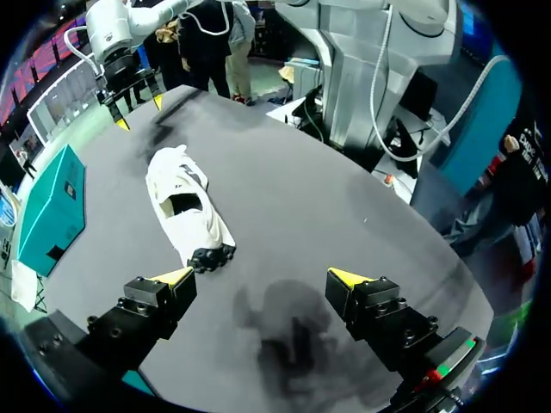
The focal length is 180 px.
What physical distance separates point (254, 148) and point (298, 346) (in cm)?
40.6

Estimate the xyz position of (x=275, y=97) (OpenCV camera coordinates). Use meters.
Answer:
(0.088, -1.446, 2.129)

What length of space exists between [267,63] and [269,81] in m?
1.60

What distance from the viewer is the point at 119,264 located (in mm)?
257

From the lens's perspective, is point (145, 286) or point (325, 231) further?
point (325, 231)

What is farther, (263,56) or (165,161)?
(263,56)

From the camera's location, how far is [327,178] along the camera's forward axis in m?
0.36

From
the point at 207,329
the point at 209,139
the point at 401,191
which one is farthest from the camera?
the point at 401,191

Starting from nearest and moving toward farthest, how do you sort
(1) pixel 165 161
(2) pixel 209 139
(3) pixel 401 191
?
(1) pixel 165 161 < (2) pixel 209 139 < (3) pixel 401 191

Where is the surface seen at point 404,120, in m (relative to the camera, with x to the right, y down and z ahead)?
(0.736, -0.465, 0.711)

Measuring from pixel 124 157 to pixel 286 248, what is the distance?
1.831 ft

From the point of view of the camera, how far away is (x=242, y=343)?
0.20 m

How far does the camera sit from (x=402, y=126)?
62.8 cm

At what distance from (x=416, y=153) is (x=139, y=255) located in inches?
37.86

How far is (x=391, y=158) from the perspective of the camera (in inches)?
28.78

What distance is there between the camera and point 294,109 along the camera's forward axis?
88.4 centimetres

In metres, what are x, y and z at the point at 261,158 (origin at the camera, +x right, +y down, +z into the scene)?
(-0.018, -0.105, 0.397)

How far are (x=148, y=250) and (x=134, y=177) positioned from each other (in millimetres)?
230

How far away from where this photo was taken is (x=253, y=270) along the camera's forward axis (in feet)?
0.87

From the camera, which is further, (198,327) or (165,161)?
(165,161)

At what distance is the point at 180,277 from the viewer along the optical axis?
0.274 feet

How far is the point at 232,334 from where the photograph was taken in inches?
8.28

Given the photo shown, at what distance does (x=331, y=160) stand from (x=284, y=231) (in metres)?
0.21
